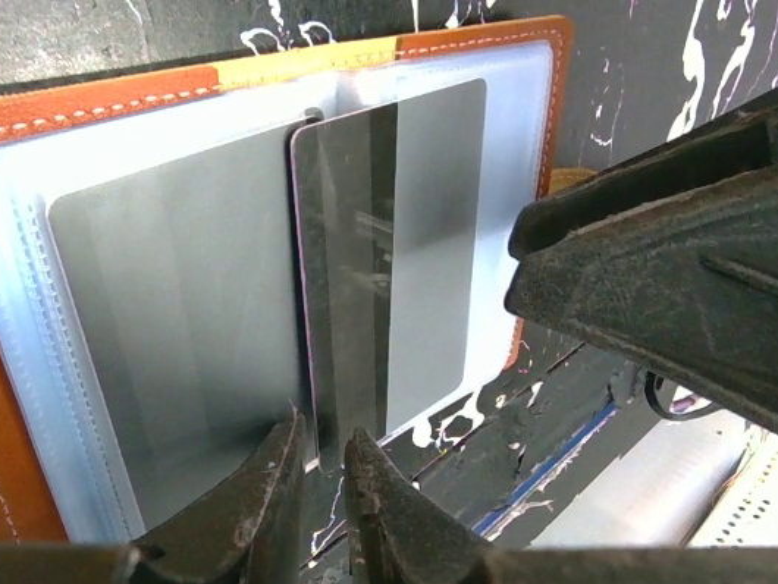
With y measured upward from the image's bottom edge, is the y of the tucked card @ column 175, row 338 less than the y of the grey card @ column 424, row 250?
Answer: yes
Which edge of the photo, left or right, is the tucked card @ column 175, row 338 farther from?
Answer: right
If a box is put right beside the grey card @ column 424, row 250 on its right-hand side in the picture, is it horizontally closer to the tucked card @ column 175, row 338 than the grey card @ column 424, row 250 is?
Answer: no
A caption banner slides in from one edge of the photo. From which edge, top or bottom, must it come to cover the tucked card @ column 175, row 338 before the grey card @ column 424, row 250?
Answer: bottom
